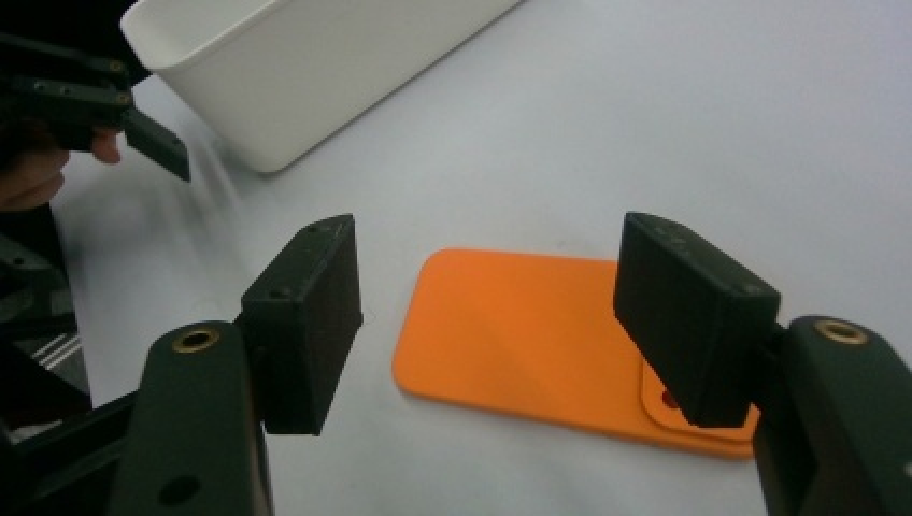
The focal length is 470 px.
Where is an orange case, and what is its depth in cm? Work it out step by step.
Position in the image: (517, 349)
Opposite edges: (569, 424), (602, 260)
Size in the image = sqrt((602 - 569)^2 + (424 - 260)^2) = 167 px
Actual size: about 7.4 cm
Distance = focal length * actual size / size in the image = 470 * 7.4 / 167 = 20.8 cm
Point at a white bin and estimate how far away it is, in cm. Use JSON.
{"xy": [280, 67], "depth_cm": 26.8}
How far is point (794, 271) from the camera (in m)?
0.199
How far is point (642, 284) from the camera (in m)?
0.097
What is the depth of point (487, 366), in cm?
20.0
